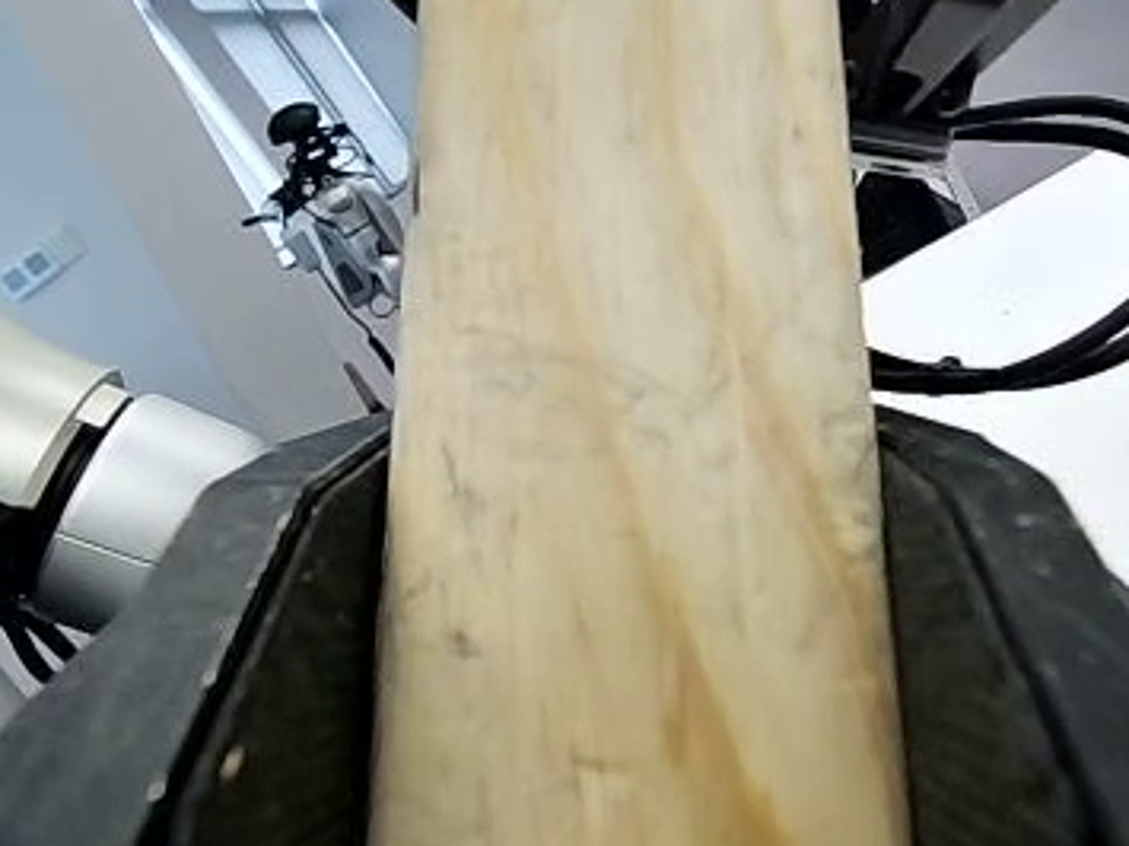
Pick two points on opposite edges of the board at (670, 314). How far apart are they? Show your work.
Actual size: about 3.8 cm
Endpoints: (405, 314), (857, 314)
Size in the image = 857 - 405 = 452 px
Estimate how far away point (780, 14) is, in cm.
8.7
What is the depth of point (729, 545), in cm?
7.4
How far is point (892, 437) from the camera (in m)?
0.080
